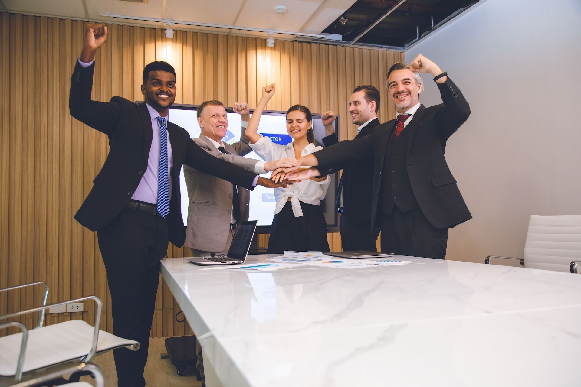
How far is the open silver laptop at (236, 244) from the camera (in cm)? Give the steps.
Endpoints: (193, 263), (256, 221)
Real span ≈ 39.4 cm
Span in pixels = √((256 − 193)² + (263 − 221)²) = 76 px
Focal length ≈ 410 px
Depth = focal length × real span ÷ span in pixels = 410 × 39.4 ÷ 76 = 212.6 cm
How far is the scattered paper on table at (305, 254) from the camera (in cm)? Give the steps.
Endpoints: (283, 254), (322, 255)
Real span ≈ 23.2 cm
Span in pixels = √((322 − 283)² + (255 − 254)²) = 39 px
Depth = focal length × real span ÷ span in pixels = 410 × 23.2 ÷ 39 = 243.9 cm
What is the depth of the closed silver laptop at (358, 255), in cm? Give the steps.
Endpoints: (324, 254), (394, 254)
Real span ≈ 37.1 cm
Span in pixels = 394 − 324 = 70 px
Depth = focal length × real span ÷ span in pixels = 410 × 37.1 ÷ 70 = 217.3 cm
